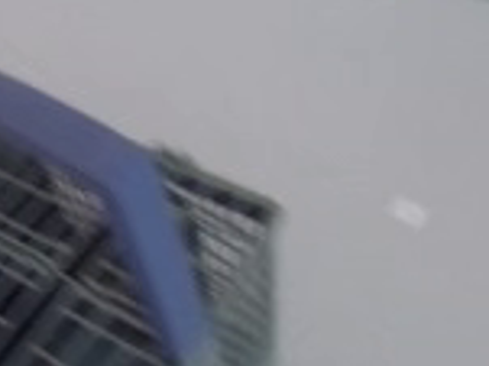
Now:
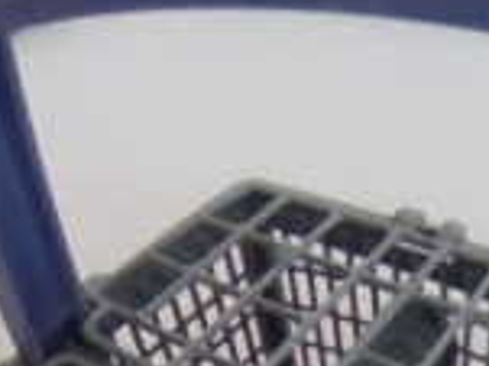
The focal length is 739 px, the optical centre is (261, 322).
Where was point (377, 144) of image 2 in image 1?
[103, 13]
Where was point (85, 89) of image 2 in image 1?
out of view
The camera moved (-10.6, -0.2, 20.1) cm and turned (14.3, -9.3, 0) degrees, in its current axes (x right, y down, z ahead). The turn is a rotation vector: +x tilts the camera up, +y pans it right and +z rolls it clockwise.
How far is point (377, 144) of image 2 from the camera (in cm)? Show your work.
In image 1: (103, 13)
Lens distortion: too large to triangulate
Depth by eye ≈ 43.8 cm
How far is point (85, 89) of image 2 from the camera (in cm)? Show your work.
In image 1: out of view, so can't triangulate
Depth by eye ≈ 57.5 cm
